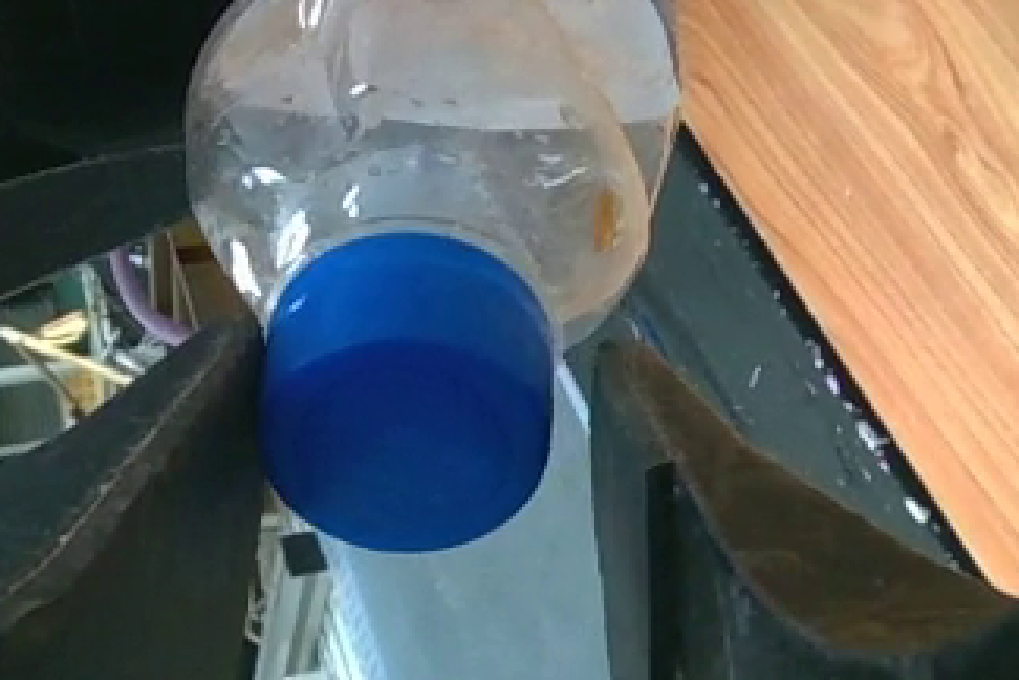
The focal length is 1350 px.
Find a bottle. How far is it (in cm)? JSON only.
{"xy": [432, 92], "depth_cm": 15.4}
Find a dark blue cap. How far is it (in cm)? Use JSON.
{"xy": [413, 354], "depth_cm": 12.3}
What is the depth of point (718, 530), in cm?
8.7
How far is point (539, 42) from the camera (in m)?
0.161
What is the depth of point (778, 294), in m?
0.386
